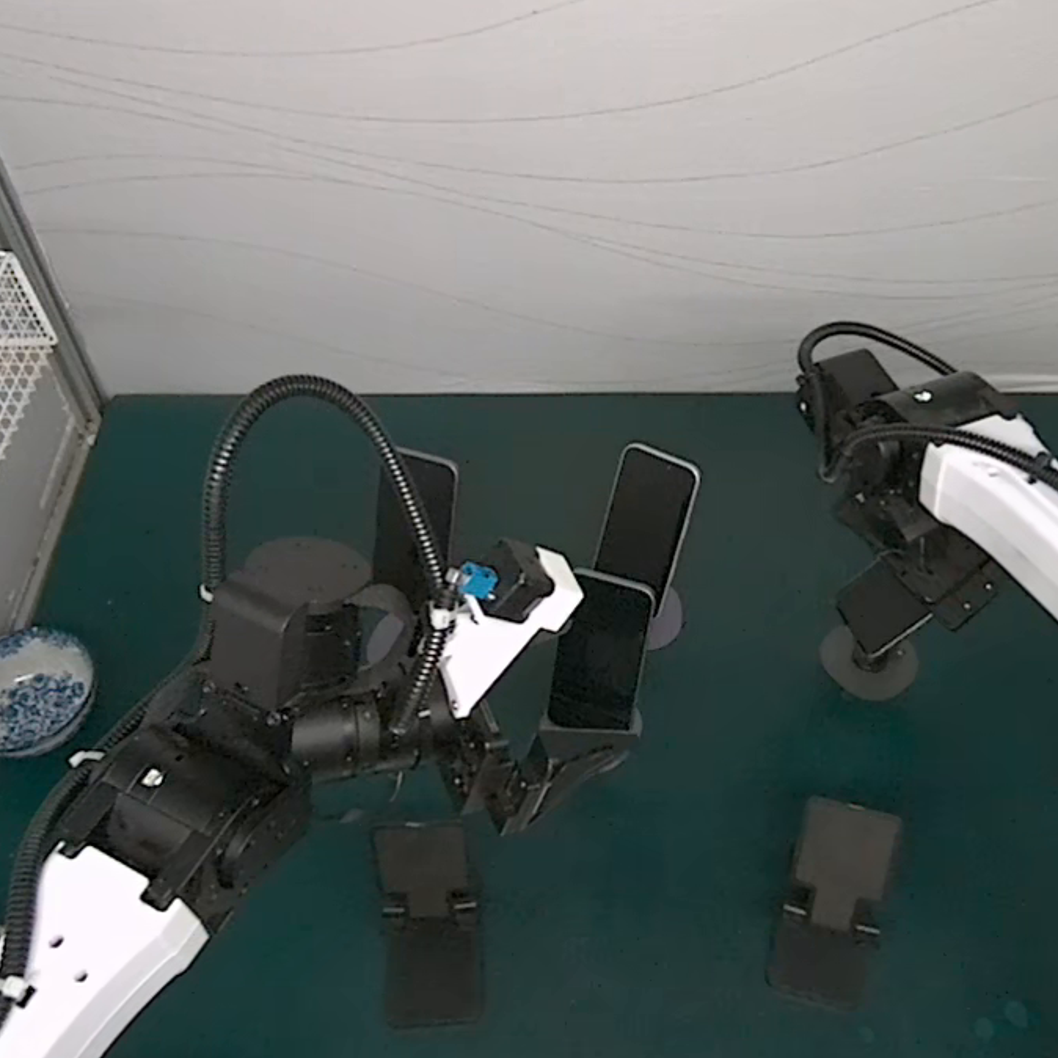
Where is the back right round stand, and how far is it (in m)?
(882, 675), 1.031 m
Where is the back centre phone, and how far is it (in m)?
(653, 498), 0.972 m
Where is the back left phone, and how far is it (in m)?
(415, 517), 0.551 m
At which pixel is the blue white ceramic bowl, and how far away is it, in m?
(43, 678), 0.998 m
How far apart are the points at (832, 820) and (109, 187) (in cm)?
85.2
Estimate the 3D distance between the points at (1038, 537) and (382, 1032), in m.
0.58
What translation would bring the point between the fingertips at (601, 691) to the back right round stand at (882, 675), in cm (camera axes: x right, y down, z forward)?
25.4, 4.5, 36.3
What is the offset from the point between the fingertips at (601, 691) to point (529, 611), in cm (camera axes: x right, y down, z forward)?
-3.6, -5.6, -9.9
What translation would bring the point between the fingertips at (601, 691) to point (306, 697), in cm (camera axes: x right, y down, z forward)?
-13.9, -1.8, -12.9
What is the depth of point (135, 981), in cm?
46.7
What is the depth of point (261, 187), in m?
1.07
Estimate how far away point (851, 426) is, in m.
0.73
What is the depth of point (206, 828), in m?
0.49
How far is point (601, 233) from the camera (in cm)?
110.4
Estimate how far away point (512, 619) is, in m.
0.57
